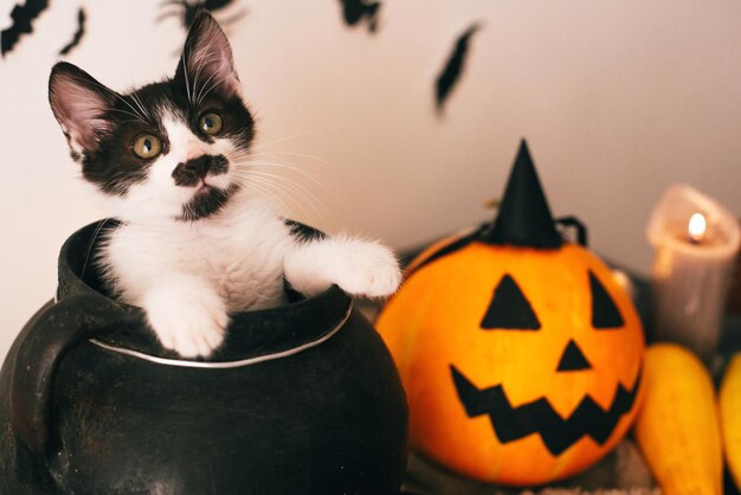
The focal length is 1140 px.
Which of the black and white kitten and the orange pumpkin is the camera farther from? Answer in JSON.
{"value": "orange pumpkin"}
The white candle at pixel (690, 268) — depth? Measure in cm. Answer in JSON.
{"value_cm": 71.5}
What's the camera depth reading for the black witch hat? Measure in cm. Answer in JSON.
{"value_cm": 61.0}
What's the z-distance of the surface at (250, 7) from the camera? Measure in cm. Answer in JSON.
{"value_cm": 64.6}
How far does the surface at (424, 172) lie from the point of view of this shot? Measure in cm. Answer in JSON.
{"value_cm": 76.4}
